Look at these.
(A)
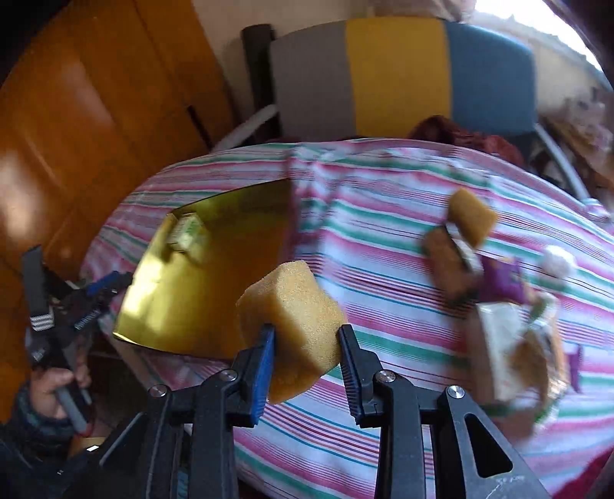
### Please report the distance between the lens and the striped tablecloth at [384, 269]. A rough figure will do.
Its depth is about 0.28 m.

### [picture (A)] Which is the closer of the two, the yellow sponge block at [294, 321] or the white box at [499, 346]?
The yellow sponge block is closer.

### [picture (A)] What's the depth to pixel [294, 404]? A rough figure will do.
That's 0.21 m.

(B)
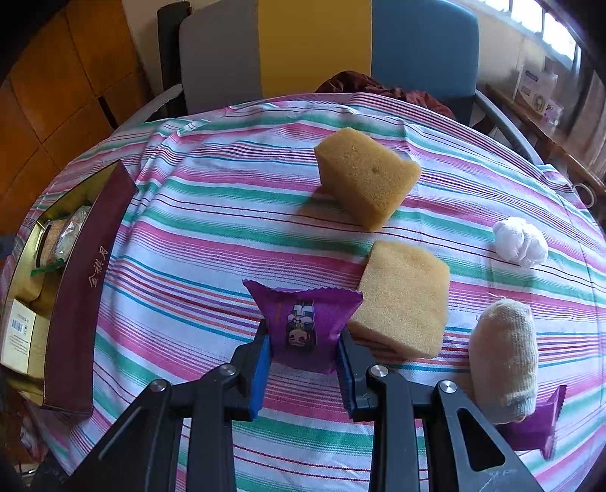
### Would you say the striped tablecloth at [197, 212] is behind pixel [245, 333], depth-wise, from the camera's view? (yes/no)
Yes

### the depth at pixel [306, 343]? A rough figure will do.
The depth is 0.10 m.

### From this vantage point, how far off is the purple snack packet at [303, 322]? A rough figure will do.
0.10 m or so.

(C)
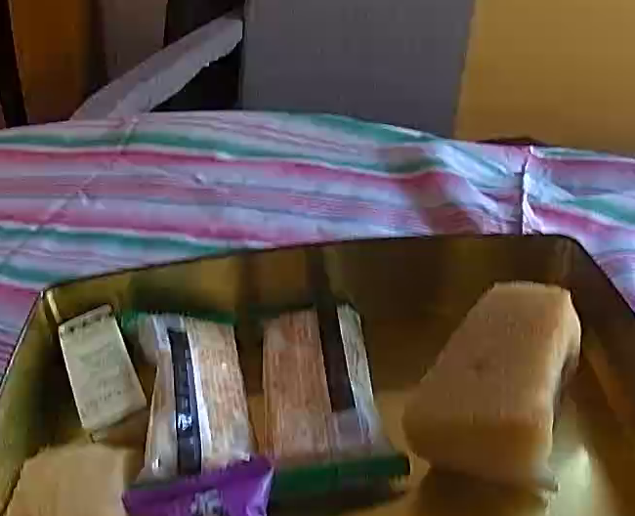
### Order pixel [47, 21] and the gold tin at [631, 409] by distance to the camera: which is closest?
The gold tin at [631, 409] is nearer.

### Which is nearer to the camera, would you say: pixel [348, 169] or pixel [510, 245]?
Pixel [510, 245] is closer to the camera.

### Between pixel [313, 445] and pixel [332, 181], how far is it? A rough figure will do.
Best guess: 0.26 m.

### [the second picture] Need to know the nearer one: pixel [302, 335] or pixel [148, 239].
Pixel [302, 335] is in front.

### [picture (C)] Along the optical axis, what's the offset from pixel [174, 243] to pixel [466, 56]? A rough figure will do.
0.51 m farther.

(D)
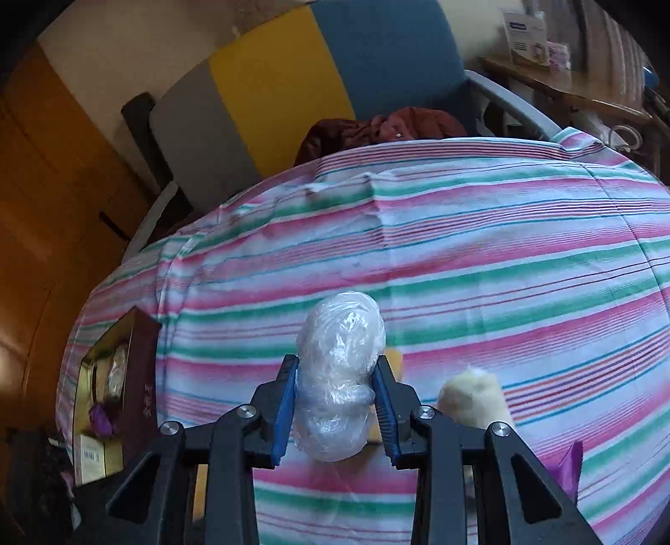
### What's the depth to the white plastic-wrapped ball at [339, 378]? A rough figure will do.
The white plastic-wrapped ball at [339, 378] sits about 0.10 m away.

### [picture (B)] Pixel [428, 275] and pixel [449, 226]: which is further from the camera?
Probably pixel [449, 226].

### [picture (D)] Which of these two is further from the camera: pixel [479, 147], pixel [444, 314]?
Pixel [479, 147] is more distant.

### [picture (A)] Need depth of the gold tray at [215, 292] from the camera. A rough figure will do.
It's about 0.33 m away.

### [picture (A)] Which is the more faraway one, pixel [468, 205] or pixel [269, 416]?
Pixel [468, 205] is deeper.

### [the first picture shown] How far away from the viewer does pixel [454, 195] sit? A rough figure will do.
That's 0.26 m.

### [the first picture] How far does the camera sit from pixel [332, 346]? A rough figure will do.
It's about 0.11 m away.

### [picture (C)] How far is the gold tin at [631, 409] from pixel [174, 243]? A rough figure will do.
About 0.29 m, straight-line.

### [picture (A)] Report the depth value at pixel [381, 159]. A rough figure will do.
0.40 m from the camera.

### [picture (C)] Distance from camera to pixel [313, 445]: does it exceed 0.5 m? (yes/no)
No

